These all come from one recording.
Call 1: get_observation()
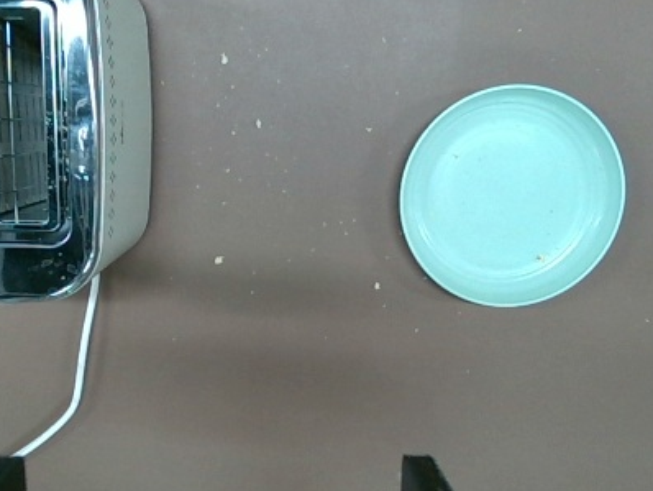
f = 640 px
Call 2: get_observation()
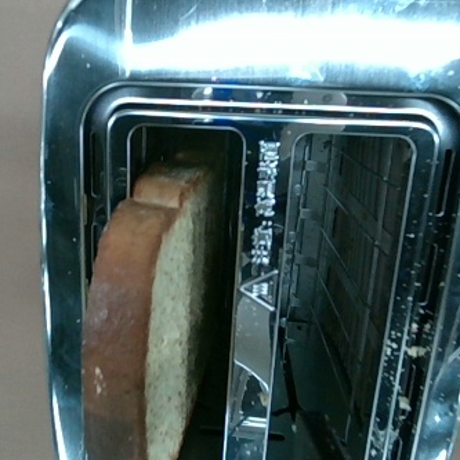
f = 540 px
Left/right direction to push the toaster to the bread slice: left.
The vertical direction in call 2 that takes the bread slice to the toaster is up.
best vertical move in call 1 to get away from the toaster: down
